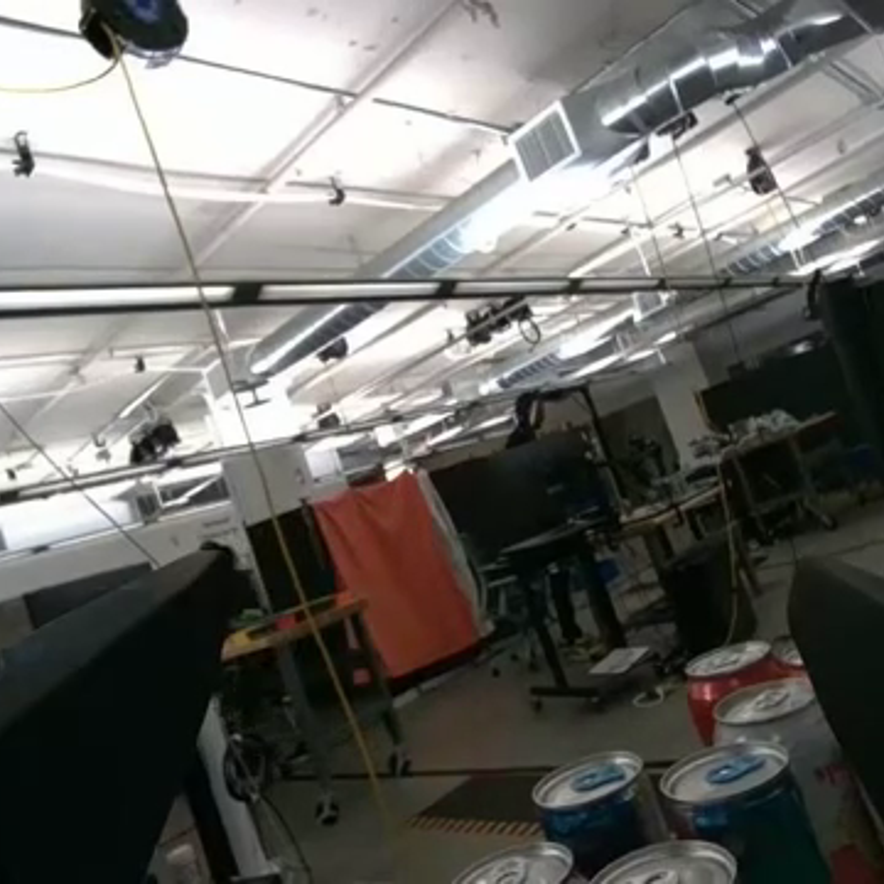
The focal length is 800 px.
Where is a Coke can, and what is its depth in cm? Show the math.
Location: (730, 666)
Edges: (691, 713), (760, 641)
Apparent size = sqrt((760 - 691)**2 + (713 - 641)**2) = 100 px
Real size ~ 6.3 cm
Depth = focal length * real size / apparent size = 800 * 6.3 / 100 = 50.4 cm
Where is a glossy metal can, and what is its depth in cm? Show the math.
Location: (730, 789)
Edges: (701, 839), (801, 803)
Apparent size = sqrt((801 - 701)**2 + (839 - 803)**2) = 106 px
Real size ~ 4.0 cm
Depth = focal length * real size / apparent size = 800 * 4.0 / 106 = 30.2 cm
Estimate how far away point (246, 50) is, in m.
2.864
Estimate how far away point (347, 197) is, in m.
4.031
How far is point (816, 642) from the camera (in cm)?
10.0
